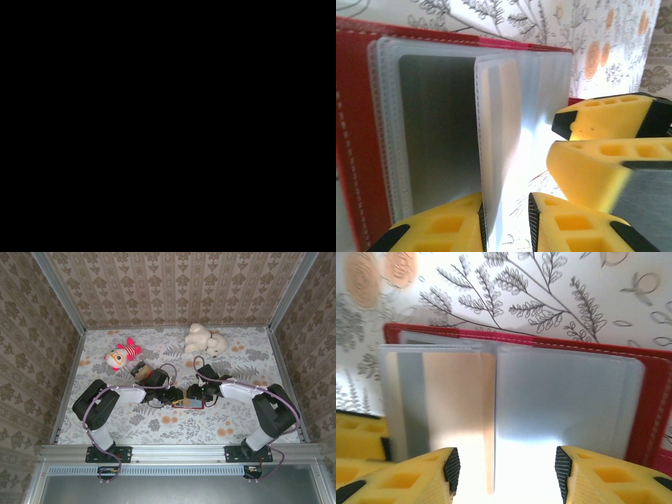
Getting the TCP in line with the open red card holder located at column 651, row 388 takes 6 centimeters to the right and 3 centimeters up.
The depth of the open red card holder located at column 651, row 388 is 8 centimeters.
